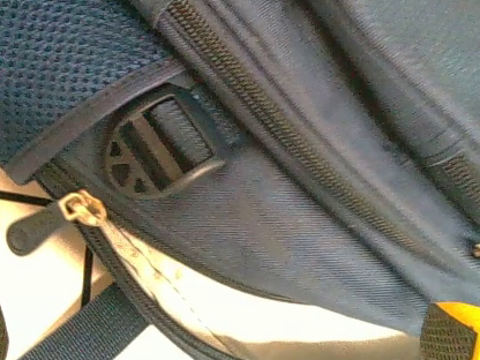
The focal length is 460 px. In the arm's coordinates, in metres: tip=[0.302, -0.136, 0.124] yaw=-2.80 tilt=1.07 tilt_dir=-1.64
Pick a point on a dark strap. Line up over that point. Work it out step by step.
Dark strap: pixel (68, 358)
Going straight down, the gripper lands at: (40, 353)
Offset right in the picture ≈ 0.011 m
Offset up in the picture ≈ -0.001 m
Picture right, in the arm's axes = (cos(yaw), sin(yaw)) = (cos(-2.80), sin(-2.80)) = (-0.942, -0.335)
Picture up, in the arm's axes = (-sin(yaw), cos(yaw)) = (0.335, -0.942)
Move = offset right * picture right + offset up * picture up = 0.011 * (-0.942, -0.335) + (-0.001) * (0.335, -0.942) = (-0.011, -0.003) m
Target = tip + move = (0.302, -0.136) + (-0.011, -0.003) = (0.291, -0.139) m
Length of the move = sqrt((-0.011)^2 + (-0.003)^2) = 0.011 m
Already lined up (within 0.02 m)? 0.011 < 0.02, so yes
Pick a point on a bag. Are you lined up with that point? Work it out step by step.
Bag: pixel (269, 85)
Going straight down, the gripper lands at: (40, 353)
Offset right in the picture ≈ 0.016 m
Offset up in the picture ≈ 0.064 m
Picture right, in the arm's axes = (cos(yaw), sin(yaw)) = (cos(-2.80), sin(-2.80)) = (-0.942, -0.335)
Picture up, in the arm's axes = (-sin(yaw), cos(yaw)) = (0.335, -0.942)
Move = offset right * picture right + offset up * picture up = 0.016 * (-0.942, -0.335) + 0.064 * (0.335, -0.942) = (0.006, -0.066) m
Target = tip + move = (0.302, -0.136) + (0.006, -0.066) = (0.308, -0.202) m
Length of the move = sqrt(0.006^2 + (-0.066)^2) = 0.066 m
Lined up (within 0.02 m)? 0.066 >= 0.02, so no
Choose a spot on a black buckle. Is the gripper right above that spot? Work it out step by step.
Black buckle: pixel (148, 166)
Going straight down, the gripper lands at: (40, 353)
Offset right in the picture ≈ -0.002 m
Offset up in the picture ≈ 0.047 m
Picture right, in the arm's axes = (cos(yaw), sin(yaw)) = (cos(-2.80), sin(-2.80)) = (-0.942, -0.335)
Picture up, in the arm's axes = (-sin(yaw), cos(yaw)) = (0.335, -0.942)
Move = offset right * picture right + offset up * picture up = -0.002 * (-0.942, -0.335) + 0.047 * (0.335, -0.942) = (0.018, -0.044) m
Target = tip + move = (0.302, -0.136) + (0.018, -0.044) = (0.320, -0.180) m
Length of the move = sqrt(0.018^2 + (-0.044)^2) = 0.048 m
Lined up (within 0.02 m)? 0.048 >= 0.02, so no
